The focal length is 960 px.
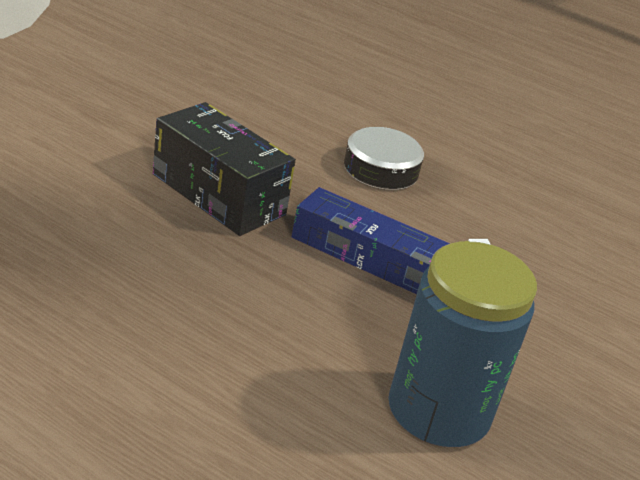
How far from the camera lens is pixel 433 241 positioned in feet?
2.977

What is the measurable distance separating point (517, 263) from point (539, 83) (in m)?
0.684

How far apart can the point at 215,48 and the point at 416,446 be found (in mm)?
692

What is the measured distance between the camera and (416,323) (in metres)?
0.711

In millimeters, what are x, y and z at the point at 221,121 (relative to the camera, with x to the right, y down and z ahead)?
(-99, -120, 969)

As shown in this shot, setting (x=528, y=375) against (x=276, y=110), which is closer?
(x=528, y=375)

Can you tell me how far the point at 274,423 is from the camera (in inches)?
29.19

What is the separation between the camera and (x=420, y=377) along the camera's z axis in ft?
2.357

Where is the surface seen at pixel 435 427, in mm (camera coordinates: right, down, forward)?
(88, 143, 732)

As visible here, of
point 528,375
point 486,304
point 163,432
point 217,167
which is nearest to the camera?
point 486,304

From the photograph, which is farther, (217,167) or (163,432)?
(217,167)

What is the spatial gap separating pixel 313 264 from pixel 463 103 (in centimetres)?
43.2

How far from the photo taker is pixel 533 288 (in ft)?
2.263

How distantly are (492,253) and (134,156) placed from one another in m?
0.453

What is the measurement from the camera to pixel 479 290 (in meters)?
0.677

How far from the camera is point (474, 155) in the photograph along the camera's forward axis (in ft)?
3.732

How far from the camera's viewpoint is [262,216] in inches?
37.08
